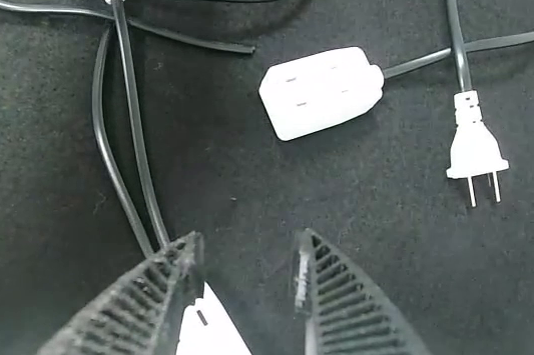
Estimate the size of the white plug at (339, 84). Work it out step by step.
True size ≈ 5.5 cm
Edges: (265, 108), (380, 71)
Size in pixels = √((380 − 265)² + (108 − 71)²) = 121 px
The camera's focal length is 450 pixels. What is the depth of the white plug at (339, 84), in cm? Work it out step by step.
Distance = focal length × true size / size in pixels = 450 × 5.5 / 121 = 20.5 cm
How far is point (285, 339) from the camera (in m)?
0.189
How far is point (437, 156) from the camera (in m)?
0.215
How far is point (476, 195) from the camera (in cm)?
21.2
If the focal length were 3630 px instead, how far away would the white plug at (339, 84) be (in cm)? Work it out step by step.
Distance = focal length × true size / size in pixels = 3630 × 5.5 / 121 = 165.0 cm
